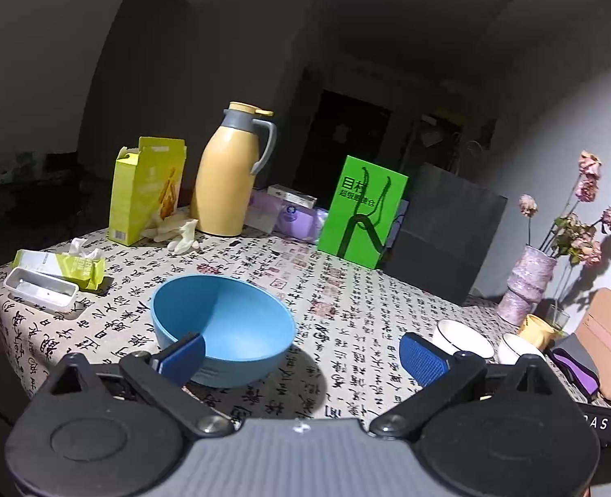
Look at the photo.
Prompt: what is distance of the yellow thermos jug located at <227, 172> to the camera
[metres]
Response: 0.659 metres

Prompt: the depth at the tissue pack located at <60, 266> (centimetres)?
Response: 32.1 centimetres

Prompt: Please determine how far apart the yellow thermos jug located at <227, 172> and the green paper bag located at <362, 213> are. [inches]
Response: 14.6 inches

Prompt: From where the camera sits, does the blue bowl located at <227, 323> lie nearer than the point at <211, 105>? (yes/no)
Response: yes

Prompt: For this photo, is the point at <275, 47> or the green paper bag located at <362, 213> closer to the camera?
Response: the green paper bag located at <362, 213>

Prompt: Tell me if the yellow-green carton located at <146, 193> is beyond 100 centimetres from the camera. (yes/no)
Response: no

